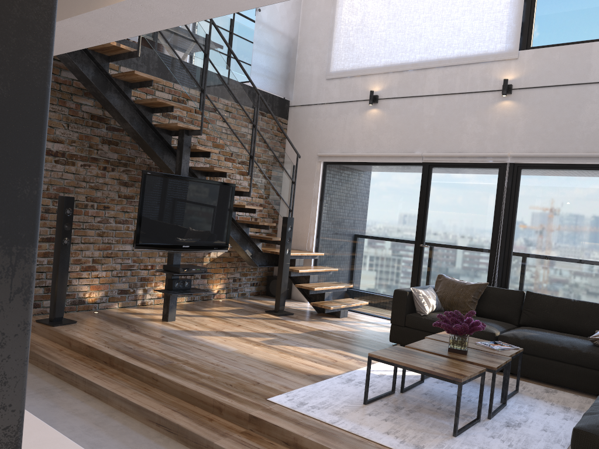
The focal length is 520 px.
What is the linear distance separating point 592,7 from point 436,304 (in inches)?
138

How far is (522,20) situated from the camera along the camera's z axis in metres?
5.81

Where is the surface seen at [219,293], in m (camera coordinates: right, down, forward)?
(-1.09, 0.83, 7.04)

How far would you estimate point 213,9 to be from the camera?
2622 mm

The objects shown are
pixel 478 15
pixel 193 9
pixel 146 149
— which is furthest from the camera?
pixel 478 15

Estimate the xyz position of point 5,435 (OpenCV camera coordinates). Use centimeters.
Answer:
(-25, 18, 45)

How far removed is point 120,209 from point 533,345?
14.4 ft

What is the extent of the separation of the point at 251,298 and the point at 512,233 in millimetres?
3567

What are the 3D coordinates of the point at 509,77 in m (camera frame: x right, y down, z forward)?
(2.37, -1.75, 5.85)

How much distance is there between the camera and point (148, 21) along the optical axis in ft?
9.45

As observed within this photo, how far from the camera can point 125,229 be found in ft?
19.1

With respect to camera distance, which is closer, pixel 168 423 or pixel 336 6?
pixel 168 423

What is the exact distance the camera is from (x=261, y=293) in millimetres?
7728

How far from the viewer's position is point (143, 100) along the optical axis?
16.6 feet

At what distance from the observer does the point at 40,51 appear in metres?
0.44

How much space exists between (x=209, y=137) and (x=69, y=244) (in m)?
2.41

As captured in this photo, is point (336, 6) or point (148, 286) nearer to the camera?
point (148, 286)

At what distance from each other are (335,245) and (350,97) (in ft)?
6.73

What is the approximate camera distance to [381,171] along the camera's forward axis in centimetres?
689

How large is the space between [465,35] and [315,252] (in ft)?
11.1

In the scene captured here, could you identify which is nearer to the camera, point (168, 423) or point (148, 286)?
point (168, 423)

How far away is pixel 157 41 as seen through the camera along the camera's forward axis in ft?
15.8

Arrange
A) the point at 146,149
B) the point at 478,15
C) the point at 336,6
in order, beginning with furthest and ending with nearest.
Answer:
1. the point at 336,6
2. the point at 478,15
3. the point at 146,149
